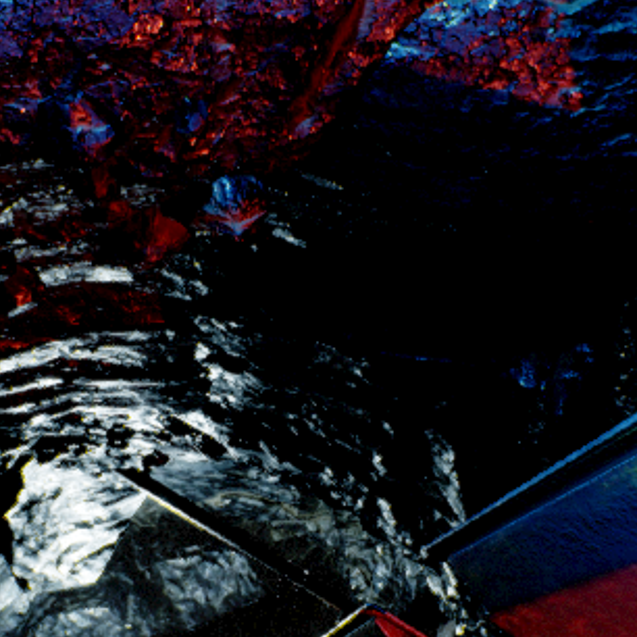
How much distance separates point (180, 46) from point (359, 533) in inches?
436

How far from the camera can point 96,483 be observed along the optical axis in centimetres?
865

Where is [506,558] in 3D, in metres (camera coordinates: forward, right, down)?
(2.76, 0.79, 1.02)

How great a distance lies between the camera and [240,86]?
1.99 m

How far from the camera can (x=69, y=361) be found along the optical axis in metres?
3.90

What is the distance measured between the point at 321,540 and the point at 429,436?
938 centimetres

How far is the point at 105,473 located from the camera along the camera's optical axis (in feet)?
28.0

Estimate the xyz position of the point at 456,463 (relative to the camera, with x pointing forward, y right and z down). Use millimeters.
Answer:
(4336, 887, 969)

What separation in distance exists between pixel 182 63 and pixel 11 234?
2.81 feet

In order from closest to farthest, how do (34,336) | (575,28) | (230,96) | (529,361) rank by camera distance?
(230,96)
(575,28)
(34,336)
(529,361)

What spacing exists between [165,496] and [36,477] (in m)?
1.77

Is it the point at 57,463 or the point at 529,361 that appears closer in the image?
the point at 529,361

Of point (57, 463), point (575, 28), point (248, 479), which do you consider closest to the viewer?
point (575, 28)

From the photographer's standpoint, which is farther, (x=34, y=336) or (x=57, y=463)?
(x=57, y=463)

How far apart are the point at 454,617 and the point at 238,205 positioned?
441 centimetres

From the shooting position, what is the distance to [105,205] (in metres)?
2.19

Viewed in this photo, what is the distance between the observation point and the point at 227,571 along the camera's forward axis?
1528cm

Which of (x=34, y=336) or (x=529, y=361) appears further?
(x=529, y=361)

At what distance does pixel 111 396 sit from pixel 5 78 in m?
3.24

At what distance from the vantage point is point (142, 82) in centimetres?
181

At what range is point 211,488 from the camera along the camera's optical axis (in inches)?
465

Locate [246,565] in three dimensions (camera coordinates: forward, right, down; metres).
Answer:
(15.27, -1.75, 6.00)

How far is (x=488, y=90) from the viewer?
7.23ft
